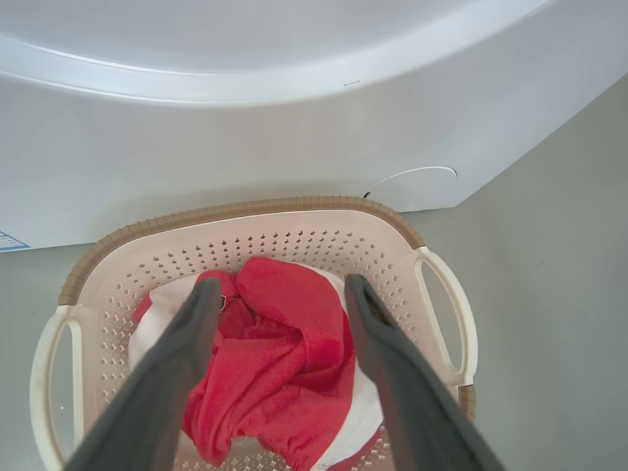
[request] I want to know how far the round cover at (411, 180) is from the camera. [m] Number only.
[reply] 0.353
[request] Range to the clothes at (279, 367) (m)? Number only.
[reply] 0.220
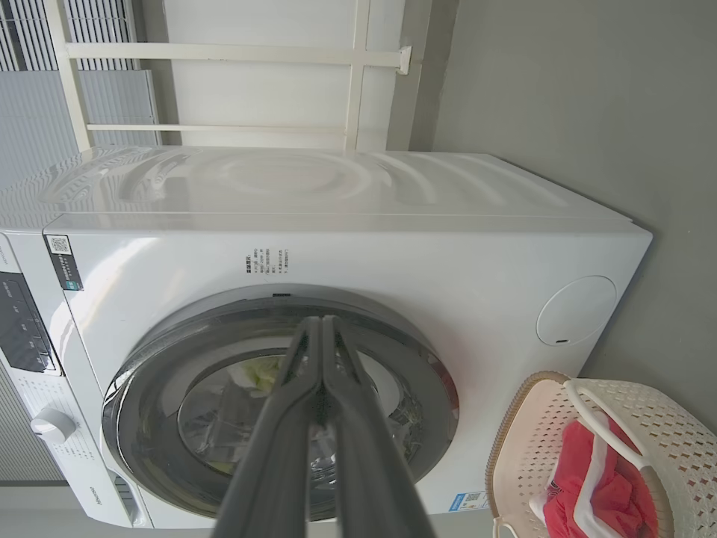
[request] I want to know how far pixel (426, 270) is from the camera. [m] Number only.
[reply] 0.413
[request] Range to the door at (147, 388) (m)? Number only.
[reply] 0.387
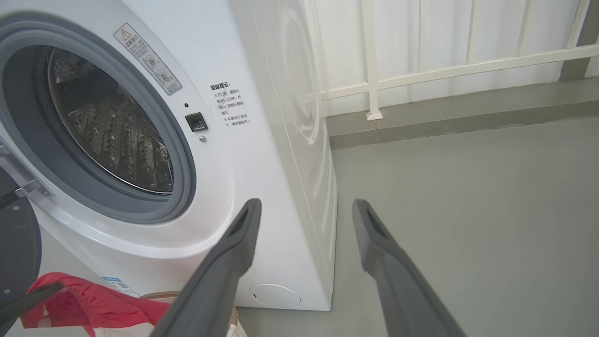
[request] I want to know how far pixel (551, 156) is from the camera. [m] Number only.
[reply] 0.715
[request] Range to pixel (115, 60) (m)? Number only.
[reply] 0.243
